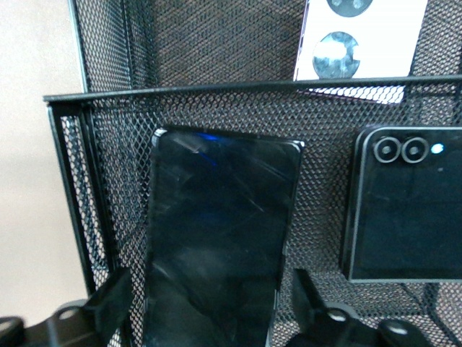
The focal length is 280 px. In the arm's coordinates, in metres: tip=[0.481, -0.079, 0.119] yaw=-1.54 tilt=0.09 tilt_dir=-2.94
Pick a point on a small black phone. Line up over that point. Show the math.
Small black phone: pixel (403, 230)
Going straight down, the gripper lands at: (214, 276)
Offset right in the image ≈ 0.099 m
Offset up in the image ≈ 0.034 m
Image right, in the arm's axes = (cos(yaw), sin(yaw)) = (cos(-1.54), sin(-1.54)) = (0.031, -1.000)
Image up, in the arm's axes = (-sin(yaw), cos(yaw)) = (1.000, 0.031)
Move = offset right · image right + offset up · image up = 0.099 · (0.031, -1.000) + 0.034 · (1.000, 0.031) = (0.037, -0.098) m
Target = tip + move = (0.481, -0.079) + (0.037, -0.098) = (0.518, -0.177) m
Distance to move = √(0.037² + (-0.098)²) = 0.105 m
Lined up before the move (within 0.02 m)? 0.105 ≥ 0.02, so no
